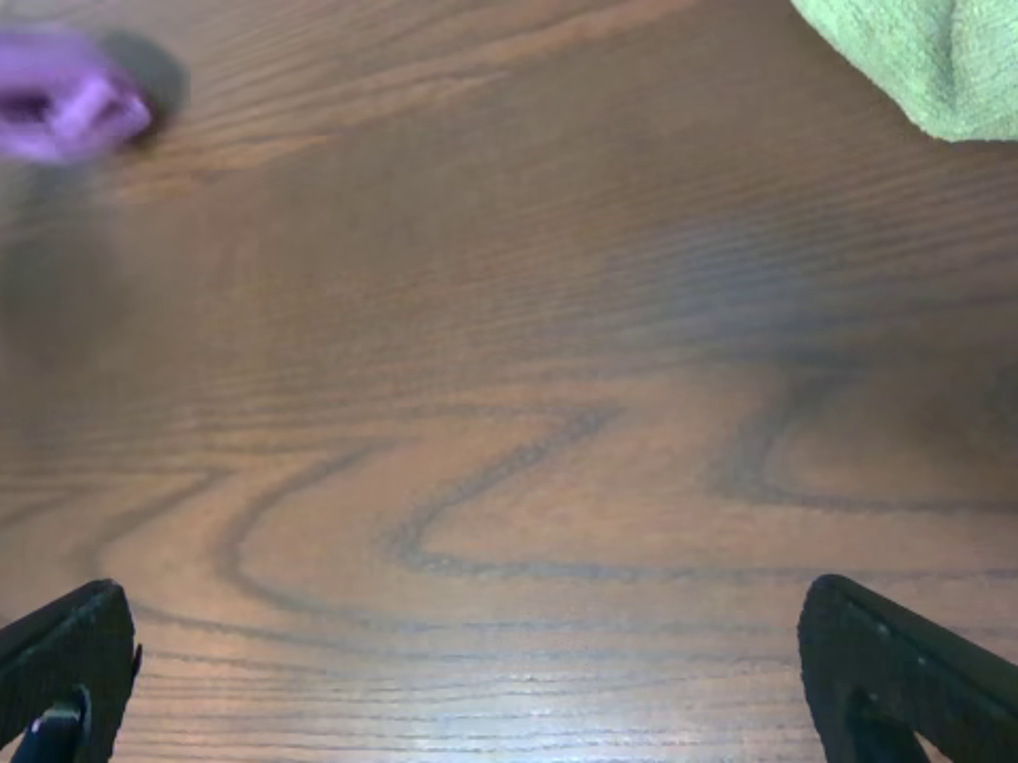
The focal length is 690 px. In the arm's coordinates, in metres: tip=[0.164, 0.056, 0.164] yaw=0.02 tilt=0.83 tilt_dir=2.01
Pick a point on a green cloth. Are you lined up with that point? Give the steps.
Green cloth: pixel (993, 75)
Where the gripper would land if it went straight down: (658, 614)
Error right in the picture ≈ 0.127 m
Error up in the picture ≈ 0.172 m
Picture right, in the arm's axes = (cos(yaw), sin(yaw)) = (cos(0.02), sin(0.02)) = (1.000, 0.020)
Picture up, in the arm's axes = (-sin(yaw), cos(yaw)) = (-0.020, 1.000)
Move = error right × picture right + error up × picture up = 0.127 × (1.000, 0.020) + 0.172 × (-0.020, 1.000) = (0.124, 0.175) m
New position = tip + move = (0.164, 0.056) + (0.124, 0.175) = (0.288, 0.231) m
Distance to move = √(0.124² + 0.175²) = 0.214 m
Lined up (within 0.02 m)? 0.214 ≥ 0.02, so no
